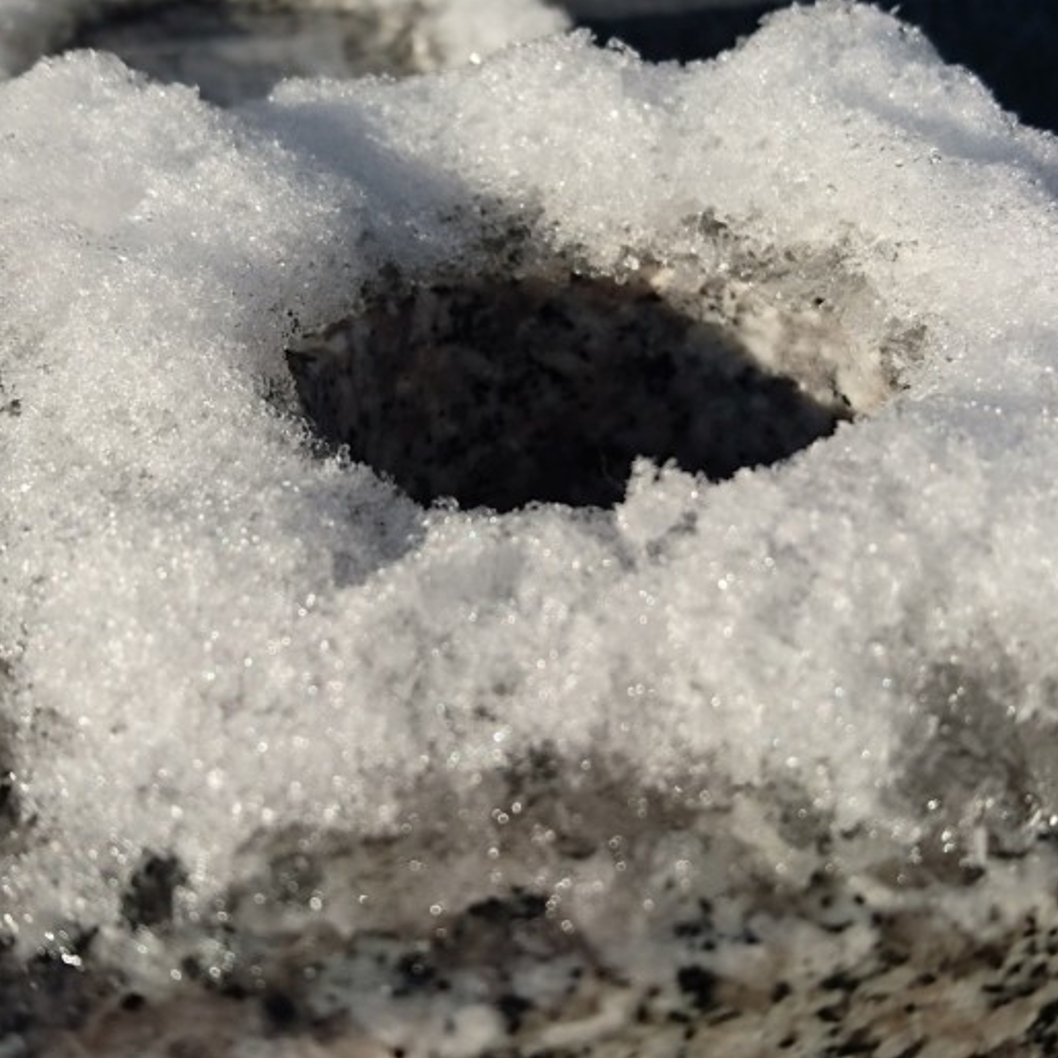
The distance between the lens and the round hole in stone near x=546, y=392 is 11.4 inches.
The spot at x=350, y=357 is at a depth of 10.7 inches.
The spot at x=943, y=91 lies at roughly 11.6 inches from the camera.
By my estimate, the spot at x=789, y=949 is 8.2 inches from the camera.
